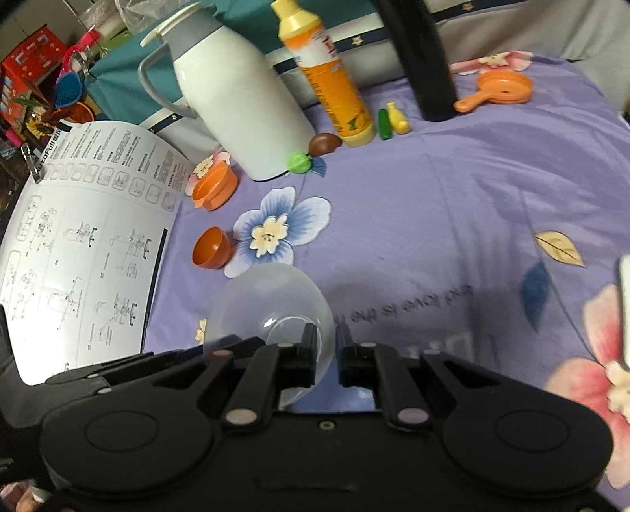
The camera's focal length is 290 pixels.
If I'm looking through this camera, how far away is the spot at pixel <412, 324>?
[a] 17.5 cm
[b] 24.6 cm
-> b
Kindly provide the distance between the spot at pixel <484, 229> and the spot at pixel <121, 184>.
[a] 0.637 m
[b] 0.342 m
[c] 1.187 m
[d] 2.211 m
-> a
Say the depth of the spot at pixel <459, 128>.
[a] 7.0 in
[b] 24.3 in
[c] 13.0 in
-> c
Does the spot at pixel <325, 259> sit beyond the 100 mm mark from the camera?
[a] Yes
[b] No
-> a
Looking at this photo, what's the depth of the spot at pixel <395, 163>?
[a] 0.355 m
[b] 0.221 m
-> a
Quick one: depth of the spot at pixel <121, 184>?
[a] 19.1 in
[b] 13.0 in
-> a
